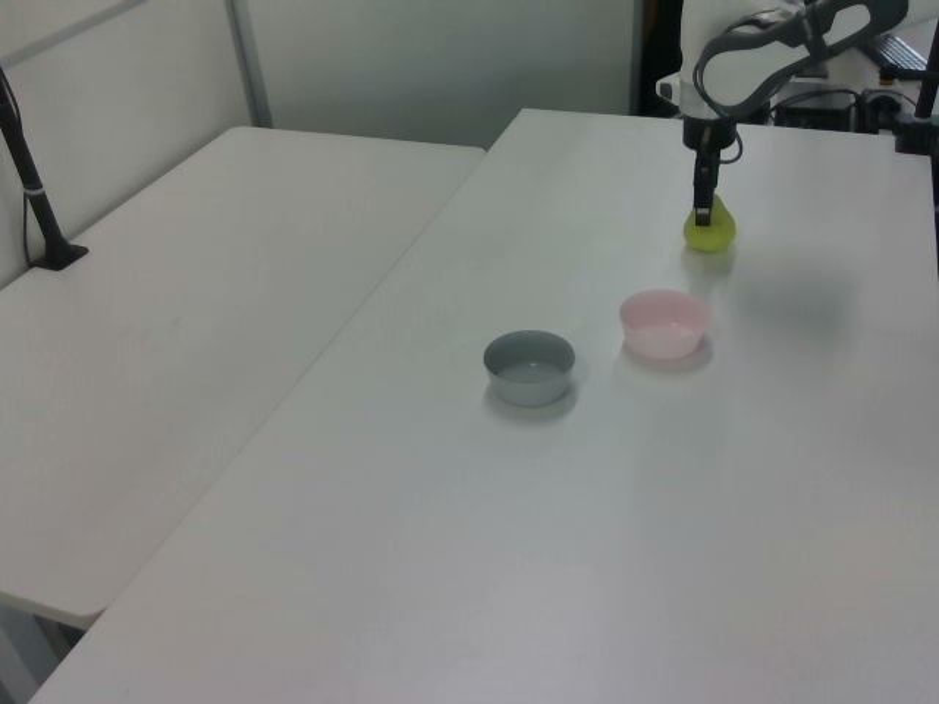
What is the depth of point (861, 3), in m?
0.968
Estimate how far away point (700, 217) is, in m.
1.326
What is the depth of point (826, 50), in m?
1.012
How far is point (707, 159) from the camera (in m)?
1.284
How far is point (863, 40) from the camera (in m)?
0.989
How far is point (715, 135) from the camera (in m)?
1.261
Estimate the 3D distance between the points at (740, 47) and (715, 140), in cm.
20.9
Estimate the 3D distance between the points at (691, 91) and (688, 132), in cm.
6.7
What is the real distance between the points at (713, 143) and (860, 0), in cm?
32.1
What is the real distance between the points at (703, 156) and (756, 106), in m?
0.186
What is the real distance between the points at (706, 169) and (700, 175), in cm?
1.5
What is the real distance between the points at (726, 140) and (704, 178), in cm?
6.3
